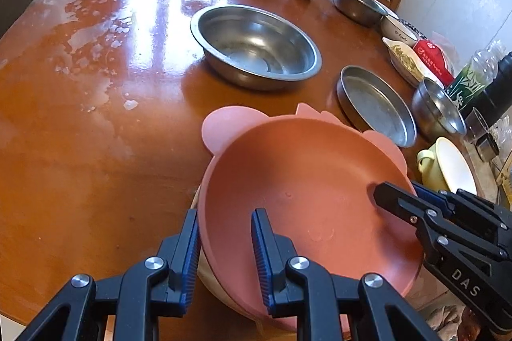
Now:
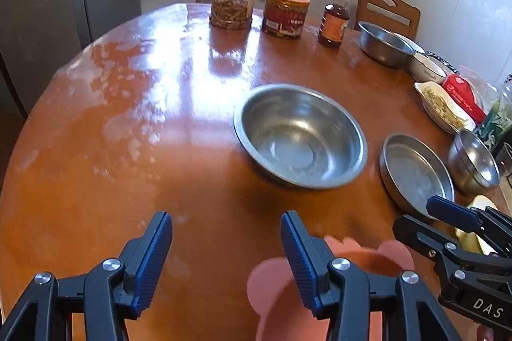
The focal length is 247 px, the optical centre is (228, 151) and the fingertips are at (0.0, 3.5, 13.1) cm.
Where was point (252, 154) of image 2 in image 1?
[206, 48]
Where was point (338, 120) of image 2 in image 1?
[292, 37]
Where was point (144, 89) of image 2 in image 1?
[114, 9]
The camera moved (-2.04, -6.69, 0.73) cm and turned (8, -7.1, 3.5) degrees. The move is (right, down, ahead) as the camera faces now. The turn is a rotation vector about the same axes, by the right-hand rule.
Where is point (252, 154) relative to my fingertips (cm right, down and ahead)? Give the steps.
Same point in image 1: (206, 48)
Lens distortion: too large to triangulate
Depth by eye ≈ 21.2 cm
Right of the camera = (x - centre x) × depth / focal length = (252 - 228) × 21.2 / 247 = 2.1 cm
Down from the camera = (y - centre y) × depth / focal length = (154 - 151) × 21.2 / 247 = 0.3 cm
Offset = (right, down, depth) - fingertips = (2.1, 0.3, 21.2) - (0.0, 3.5, 13.1) = (2.1, -3.2, 8.1) cm
Would the fingertips close on that exact spot? no
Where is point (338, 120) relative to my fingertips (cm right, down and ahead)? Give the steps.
Same point in image 1: (292, 37)
Lens distortion: too large to triangulate
Depth by eye ≈ 27.4 cm
Right of the camera ≈ 13.2 cm
Down from the camera ≈ -3.8 cm
Offset = (right, down, depth) - fingertips = (13.2, -3.8, 27.4) - (0.0, 3.5, 13.1) = (13.2, -7.3, 14.3) cm
Would the fingertips close on that exact spot? no
